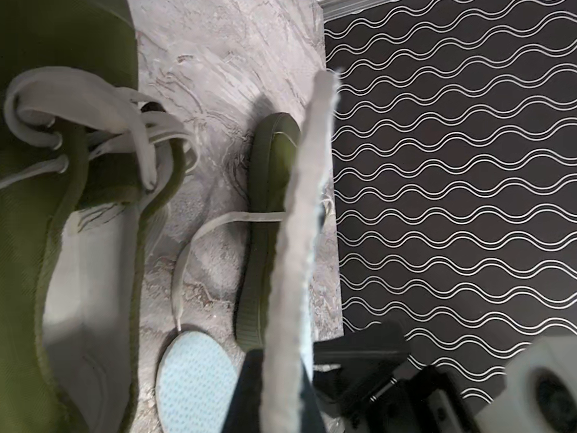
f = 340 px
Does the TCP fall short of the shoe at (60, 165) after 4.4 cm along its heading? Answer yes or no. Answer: yes
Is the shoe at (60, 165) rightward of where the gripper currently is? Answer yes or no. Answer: no
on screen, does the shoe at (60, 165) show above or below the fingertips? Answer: above
